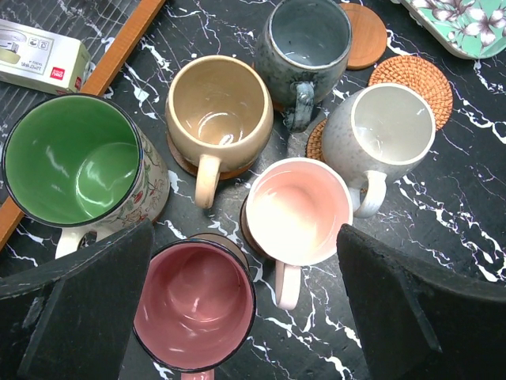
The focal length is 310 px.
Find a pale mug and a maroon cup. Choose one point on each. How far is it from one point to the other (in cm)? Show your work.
Pale mug: pixel (378, 134), depth ≈ 33.2 cm
Maroon cup: pixel (198, 304), depth ≈ 31.9 cm
Difference across the image ≈ 26.1 cm
Depth difference = 33.2 − 31.9 = 1.3 cm
Distance = √(difference across the image² + depth difference²) = √(26.1² + 1.3²) = 26.1 cm
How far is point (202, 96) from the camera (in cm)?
30.8
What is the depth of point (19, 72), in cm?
31.7
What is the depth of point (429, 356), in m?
0.073
